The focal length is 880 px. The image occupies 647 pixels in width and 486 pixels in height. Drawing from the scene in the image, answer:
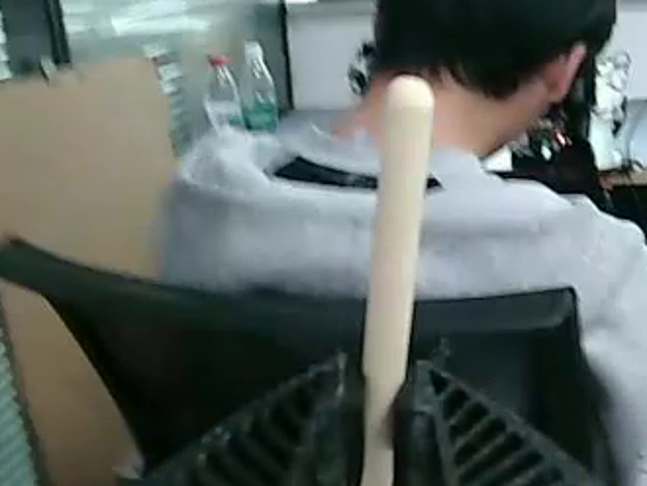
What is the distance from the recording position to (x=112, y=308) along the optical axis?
71.8cm

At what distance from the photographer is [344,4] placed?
2.120 meters

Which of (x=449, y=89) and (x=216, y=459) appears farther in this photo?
(x=449, y=89)

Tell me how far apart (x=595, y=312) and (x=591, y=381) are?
0.174 feet

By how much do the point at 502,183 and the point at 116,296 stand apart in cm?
31.0

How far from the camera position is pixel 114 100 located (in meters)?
1.359

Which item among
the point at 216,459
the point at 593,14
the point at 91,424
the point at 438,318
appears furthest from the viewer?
the point at 91,424

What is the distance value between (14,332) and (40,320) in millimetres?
34

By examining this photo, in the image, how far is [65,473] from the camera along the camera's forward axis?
1214 mm

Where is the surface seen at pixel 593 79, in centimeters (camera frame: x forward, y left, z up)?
(118.7, -37.0, 22.6)

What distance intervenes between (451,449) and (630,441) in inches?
24.58

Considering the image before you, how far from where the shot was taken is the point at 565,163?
43.77 inches

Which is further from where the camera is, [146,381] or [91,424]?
[91,424]

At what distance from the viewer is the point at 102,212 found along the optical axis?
132.2cm

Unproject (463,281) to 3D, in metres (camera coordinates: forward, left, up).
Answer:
(0.629, -0.101, -0.028)

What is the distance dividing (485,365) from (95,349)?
37.2 cm

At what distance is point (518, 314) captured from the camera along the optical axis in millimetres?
579

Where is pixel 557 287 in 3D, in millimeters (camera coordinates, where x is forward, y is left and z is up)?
(635, -172, -32)

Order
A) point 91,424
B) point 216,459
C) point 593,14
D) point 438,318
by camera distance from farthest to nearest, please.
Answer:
point 91,424 → point 593,14 → point 438,318 → point 216,459

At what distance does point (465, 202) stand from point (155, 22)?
3.506 ft

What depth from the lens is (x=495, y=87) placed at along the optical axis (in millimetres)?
740

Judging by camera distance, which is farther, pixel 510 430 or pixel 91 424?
pixel 91 424

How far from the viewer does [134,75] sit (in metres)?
1.416
